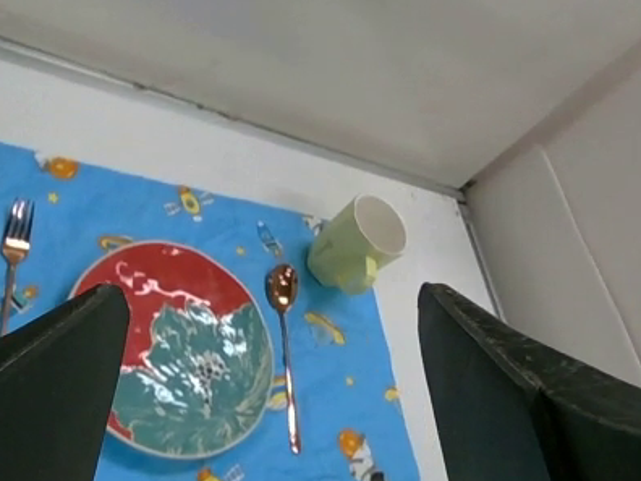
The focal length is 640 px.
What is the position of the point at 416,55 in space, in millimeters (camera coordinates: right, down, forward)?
(127, -245, 839)

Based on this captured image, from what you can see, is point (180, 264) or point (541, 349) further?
point (180, 264)

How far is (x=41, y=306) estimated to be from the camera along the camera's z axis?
552 mm

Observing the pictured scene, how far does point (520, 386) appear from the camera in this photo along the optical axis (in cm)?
8.6

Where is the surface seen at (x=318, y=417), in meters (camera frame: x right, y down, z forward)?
(-0.003, 0.186, 0.674)

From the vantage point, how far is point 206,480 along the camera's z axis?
1.861ft

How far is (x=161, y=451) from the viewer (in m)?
0.534

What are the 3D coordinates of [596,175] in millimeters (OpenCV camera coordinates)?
(412, -97, 961)

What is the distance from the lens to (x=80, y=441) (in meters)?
0.118

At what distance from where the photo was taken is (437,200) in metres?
1.052

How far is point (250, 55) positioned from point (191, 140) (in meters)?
0.127

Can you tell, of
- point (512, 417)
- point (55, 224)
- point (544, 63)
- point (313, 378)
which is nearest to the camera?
point (512, 417)

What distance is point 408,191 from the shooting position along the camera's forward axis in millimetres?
1011

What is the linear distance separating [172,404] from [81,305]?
1.569 ft

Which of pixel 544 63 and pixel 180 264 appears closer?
pixel 180 264

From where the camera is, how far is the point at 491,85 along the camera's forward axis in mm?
922

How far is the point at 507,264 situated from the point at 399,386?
37.5cm

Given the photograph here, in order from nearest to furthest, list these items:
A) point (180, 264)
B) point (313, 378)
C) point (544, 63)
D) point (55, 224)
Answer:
1. point (55, 224)
2. point (180, 264)
3. point (313, 378)
4. point (544, 63)

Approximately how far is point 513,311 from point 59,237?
71.9 centimetres

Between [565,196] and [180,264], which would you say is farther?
[565,196]

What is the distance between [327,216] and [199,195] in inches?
7.70

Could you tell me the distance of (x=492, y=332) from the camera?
0.359ft

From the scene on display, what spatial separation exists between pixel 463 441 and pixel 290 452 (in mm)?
550
